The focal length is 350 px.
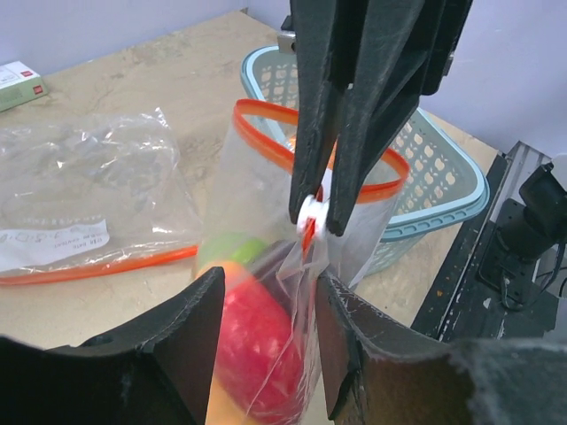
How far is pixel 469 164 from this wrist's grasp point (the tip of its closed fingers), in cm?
29.9

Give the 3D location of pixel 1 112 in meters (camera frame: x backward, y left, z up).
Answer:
(-0.514, 0.432, 0.156)

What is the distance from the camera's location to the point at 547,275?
1.647 feet

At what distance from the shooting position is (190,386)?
93 mm

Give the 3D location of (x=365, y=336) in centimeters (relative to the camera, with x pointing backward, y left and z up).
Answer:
(-7.5, -1.7, -2.6)

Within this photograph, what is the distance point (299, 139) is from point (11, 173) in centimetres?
50.0

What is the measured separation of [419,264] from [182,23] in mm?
706

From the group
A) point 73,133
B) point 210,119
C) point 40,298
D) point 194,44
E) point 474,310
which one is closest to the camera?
point 40,298

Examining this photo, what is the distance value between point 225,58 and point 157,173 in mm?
349

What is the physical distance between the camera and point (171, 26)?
0.738 m

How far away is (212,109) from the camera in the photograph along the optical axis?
0.606 meters

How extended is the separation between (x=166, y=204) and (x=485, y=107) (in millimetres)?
648

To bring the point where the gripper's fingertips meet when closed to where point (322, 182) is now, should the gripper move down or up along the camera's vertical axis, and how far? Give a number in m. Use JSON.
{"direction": "up", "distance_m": 0.037}

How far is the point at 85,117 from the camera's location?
0.537 m

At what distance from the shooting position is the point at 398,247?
0.377 metres

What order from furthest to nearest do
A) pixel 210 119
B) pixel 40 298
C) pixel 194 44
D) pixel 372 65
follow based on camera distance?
pixel 194 44 → pixel 210 119 → pixel 40 298 → pixel 372 65

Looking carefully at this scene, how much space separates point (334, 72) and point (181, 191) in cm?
40.7

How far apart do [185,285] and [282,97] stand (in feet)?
0.916

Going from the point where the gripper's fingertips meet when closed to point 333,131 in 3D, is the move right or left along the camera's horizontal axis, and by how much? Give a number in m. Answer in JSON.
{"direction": "right", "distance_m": 0.024}

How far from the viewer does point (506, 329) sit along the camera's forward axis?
0.432 metres

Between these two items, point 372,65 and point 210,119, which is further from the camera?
point 210,119

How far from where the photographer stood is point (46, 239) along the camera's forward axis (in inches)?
14.84

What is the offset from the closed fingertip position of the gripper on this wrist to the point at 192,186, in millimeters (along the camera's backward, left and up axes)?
(-346, 128, 67)

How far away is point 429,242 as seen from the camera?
0.510 metres

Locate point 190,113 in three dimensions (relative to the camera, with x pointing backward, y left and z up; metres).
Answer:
(-0.589, 0.167, 0.175)

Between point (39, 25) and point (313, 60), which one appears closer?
point (313, 60)
